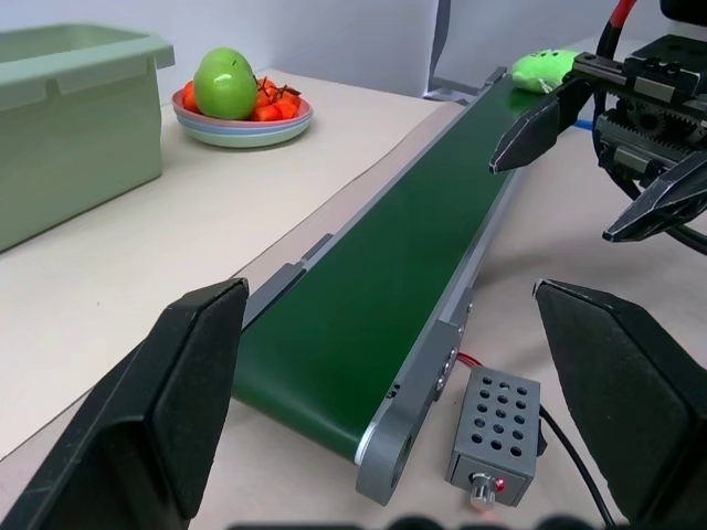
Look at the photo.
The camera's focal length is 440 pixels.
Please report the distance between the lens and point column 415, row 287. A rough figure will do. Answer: ~25 cm
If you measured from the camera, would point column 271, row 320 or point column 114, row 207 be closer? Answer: Point column 271, row 320
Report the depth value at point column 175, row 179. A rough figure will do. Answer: ~48 cm
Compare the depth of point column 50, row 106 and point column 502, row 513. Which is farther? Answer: Point column 50, row 106
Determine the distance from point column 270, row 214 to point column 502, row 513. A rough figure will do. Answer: ~32 cm
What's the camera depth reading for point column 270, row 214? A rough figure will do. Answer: ~43 cm
